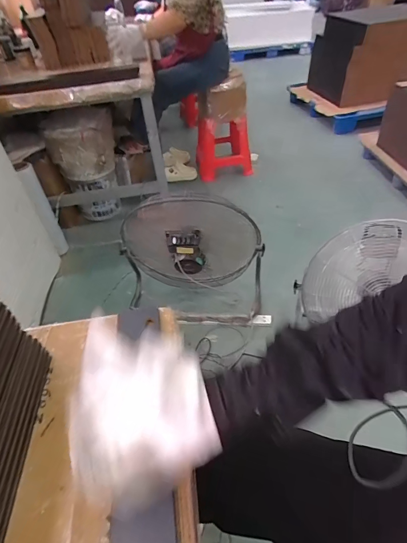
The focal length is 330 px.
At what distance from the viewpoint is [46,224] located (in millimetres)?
1569

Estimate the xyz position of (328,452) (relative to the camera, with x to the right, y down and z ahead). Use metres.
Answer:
(0.158, 0.227, 0.416)

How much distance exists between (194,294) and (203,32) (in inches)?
49.15

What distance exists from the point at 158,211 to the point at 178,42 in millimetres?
1105

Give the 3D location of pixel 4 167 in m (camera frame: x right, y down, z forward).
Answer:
(-0.765, -0.402, 1.274)

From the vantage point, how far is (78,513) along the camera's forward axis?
33.5 centimetres

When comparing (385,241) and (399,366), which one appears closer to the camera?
(399,366)

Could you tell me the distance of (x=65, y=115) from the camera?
1562mm

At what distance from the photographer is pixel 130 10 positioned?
2.031m

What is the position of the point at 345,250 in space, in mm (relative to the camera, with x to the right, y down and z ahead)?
(469, -69, 1094)

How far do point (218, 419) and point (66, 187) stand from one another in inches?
69.85

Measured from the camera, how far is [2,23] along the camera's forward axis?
153.5cm

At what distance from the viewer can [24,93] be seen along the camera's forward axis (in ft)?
4.127

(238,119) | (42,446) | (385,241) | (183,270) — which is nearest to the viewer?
(42,446)

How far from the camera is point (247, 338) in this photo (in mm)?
1363

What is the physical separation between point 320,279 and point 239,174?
1.323 metres

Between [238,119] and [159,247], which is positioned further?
[238,119]

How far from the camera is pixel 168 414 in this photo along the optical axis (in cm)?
30.1

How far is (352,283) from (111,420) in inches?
40.17

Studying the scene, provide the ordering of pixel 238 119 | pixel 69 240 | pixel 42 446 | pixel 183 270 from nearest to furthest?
pixel 42 446 < pixel 183 270 < pixel 69 240 < pixel 238 119

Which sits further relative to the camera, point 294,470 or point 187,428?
point 294,470

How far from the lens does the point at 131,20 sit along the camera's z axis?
2033 mm

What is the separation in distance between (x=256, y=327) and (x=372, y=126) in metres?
1.948
